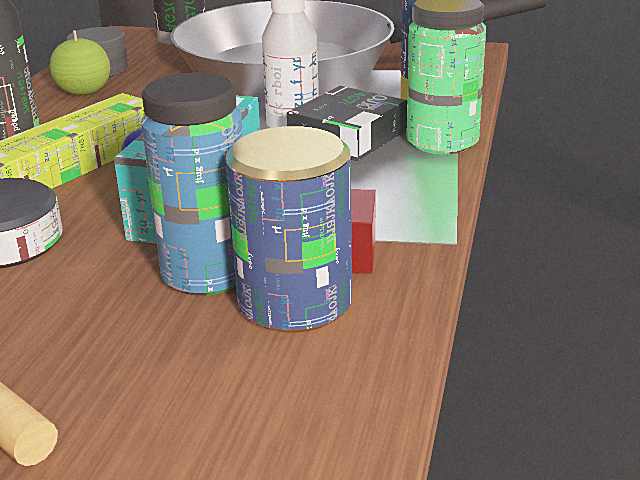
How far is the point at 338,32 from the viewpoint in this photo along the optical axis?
1.065 metres

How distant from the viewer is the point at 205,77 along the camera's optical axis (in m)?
0.575

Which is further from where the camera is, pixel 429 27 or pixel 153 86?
pixel 429 27

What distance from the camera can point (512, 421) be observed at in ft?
5.601

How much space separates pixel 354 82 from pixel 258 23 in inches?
7.70

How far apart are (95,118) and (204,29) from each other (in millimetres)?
292

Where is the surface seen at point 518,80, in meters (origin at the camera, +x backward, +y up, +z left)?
(-3.347, 0.585, -0.728)

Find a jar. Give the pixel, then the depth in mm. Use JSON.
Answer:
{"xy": [191, 178], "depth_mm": 556}

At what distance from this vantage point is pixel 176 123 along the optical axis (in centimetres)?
54.2

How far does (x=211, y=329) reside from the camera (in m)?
0.570

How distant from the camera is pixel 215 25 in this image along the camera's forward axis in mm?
1054

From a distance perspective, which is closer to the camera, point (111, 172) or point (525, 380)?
point (111, 172)

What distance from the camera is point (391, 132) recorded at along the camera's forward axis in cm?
81.8

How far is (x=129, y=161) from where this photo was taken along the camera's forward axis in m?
0.637

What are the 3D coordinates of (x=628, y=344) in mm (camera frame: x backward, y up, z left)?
(-1909, -219, -645)

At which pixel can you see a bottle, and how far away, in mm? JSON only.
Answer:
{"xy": [288, 60], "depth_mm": 813}

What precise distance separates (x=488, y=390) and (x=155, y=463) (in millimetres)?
1397

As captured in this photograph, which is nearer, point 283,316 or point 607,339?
point 283,316

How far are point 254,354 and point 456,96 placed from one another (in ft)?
1.062
